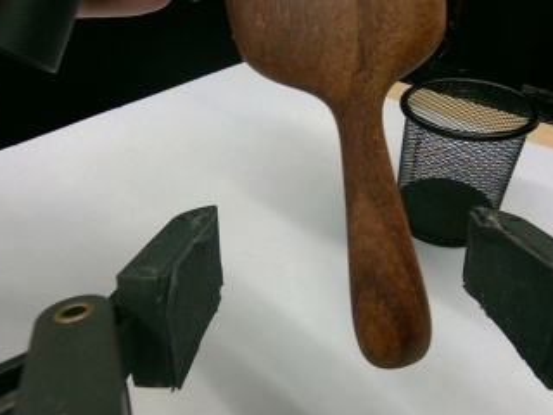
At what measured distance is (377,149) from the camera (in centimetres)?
13.1

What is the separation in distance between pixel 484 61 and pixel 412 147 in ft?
5.63

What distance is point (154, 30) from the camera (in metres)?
0.87

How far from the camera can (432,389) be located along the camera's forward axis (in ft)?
0.65

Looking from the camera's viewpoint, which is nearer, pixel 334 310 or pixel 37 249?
pixel 334 310

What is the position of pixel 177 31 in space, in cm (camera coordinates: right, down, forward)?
(-23.0, -41.1, 89.9)

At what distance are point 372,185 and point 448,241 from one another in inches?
6.80

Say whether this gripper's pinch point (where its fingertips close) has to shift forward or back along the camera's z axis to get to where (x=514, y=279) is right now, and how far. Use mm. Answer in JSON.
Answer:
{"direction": "back", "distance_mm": 35}

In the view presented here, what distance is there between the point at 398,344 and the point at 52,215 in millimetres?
329

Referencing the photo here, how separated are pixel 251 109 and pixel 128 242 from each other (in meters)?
0.24

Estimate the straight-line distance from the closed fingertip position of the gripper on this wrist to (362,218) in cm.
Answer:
2.5

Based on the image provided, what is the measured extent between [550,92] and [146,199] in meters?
1.95

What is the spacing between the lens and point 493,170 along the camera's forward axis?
0.755 feet

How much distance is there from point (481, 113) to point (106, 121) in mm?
432

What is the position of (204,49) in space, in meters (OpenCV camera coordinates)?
(-0.176, -0.395, 0.954)

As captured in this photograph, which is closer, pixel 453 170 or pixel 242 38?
pixel 242 38

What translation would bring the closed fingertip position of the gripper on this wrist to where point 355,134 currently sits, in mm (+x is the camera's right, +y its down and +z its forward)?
(9, -32, 20)

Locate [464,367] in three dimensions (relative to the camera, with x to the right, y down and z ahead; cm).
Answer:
(10.8, 9.2, 20.6)

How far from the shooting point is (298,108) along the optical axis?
0.48 m

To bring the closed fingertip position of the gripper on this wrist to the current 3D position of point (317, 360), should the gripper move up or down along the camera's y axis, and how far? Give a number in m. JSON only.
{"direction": "down", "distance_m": 0.084}

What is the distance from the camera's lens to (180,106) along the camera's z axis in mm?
508

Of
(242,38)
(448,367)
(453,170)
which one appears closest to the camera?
(242,38)

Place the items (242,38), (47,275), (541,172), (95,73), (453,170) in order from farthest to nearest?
1. (95,73)
2. (541,172)
3. (47,275)
4. (453,170)
5. (242,38)

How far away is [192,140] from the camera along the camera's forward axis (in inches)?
17.18

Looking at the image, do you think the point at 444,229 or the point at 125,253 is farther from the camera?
the point at 125,253

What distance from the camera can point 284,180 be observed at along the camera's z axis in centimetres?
36.2

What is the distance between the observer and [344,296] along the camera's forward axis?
0.830 feet
